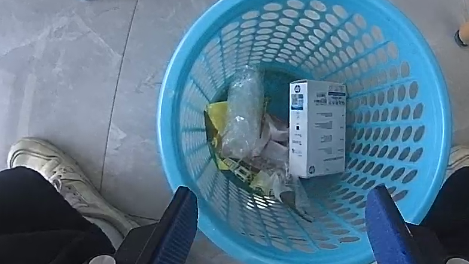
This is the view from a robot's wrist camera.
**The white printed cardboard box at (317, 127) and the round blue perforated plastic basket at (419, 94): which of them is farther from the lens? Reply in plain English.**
Ranking the white printed cardboard box at (317, 127) and the round blue perforated plastic basket at (419, 94) by depth, the farther comes out as the white printed cardboard box.

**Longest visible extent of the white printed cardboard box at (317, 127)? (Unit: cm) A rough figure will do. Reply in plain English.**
A ruler laid along the white printed cardboard box at (317, 127) would read about 10 centimeters.

